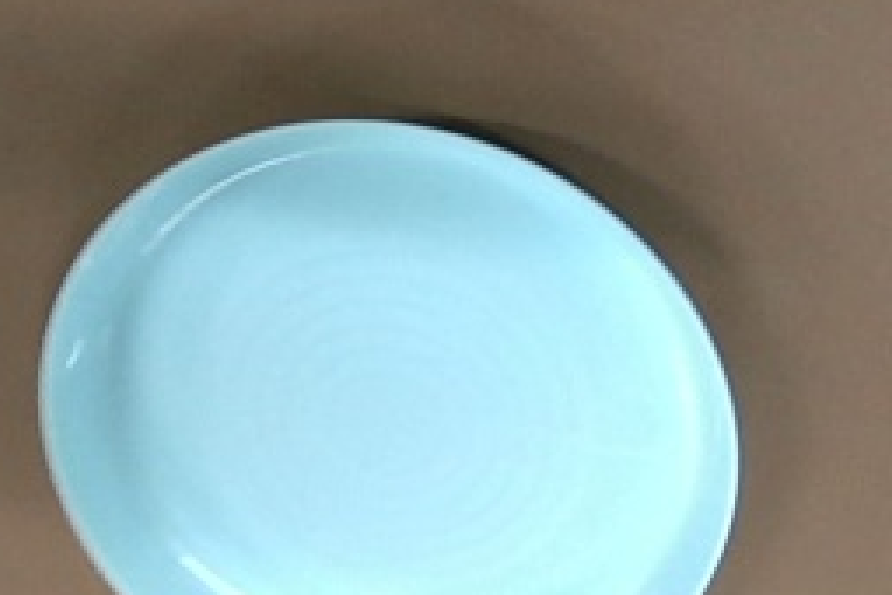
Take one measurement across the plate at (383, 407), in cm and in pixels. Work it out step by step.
Physical size ≈ 18.4 cm
Opposite edges: (43, 427), (732, 427)
Apparent size = 732 − 43 = 689 px
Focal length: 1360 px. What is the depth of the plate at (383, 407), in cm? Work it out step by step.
Depth = focal length × physical size ÷ apparent size = 1360 × 18.4 ÷ 689 = 36.3 cm
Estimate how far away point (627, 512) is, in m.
0.357
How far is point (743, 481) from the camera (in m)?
0.354
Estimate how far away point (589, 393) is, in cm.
34.8
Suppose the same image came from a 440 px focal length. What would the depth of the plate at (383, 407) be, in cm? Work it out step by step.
Depth = focal length × physical size ÷ apparent size = 440 × 18.4 ÷ 689 = 11.8 cm
